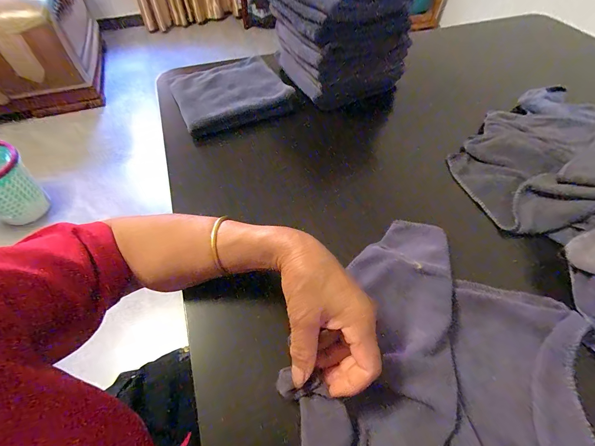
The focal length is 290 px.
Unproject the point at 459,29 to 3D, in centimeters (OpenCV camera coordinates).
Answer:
(46.4, -55.5, 83.1)

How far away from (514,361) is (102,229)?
1.379 ft

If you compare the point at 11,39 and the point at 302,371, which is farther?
the point at 11,39

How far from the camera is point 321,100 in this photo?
1.669ft

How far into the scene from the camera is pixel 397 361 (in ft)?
0.822

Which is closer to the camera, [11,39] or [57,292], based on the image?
[57,292]

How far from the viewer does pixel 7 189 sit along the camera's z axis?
1.207m

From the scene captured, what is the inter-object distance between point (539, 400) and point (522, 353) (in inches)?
1.52

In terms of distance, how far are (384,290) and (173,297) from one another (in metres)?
1.016

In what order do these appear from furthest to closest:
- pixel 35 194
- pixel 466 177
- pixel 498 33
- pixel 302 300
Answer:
pixel 35 194, pixel 498 33, pixel 466 177, pixel 302 300

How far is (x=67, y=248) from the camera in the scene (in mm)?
251

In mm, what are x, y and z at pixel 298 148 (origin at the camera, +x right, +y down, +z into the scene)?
(1, -147, 571)

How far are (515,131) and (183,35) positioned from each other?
2.495 meters

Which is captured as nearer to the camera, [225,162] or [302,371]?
[302,371]

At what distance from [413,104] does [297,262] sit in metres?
0.987

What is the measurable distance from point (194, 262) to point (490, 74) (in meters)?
1.086

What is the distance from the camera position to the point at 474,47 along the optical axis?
86.2cm

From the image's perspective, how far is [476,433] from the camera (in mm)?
236

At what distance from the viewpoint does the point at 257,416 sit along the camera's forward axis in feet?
1.235

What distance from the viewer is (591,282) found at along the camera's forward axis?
29.7 centimetres

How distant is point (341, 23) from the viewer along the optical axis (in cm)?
40.8

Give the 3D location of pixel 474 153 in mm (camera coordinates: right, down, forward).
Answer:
(263, -103, 429)

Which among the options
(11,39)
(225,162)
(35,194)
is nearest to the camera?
(225,162)
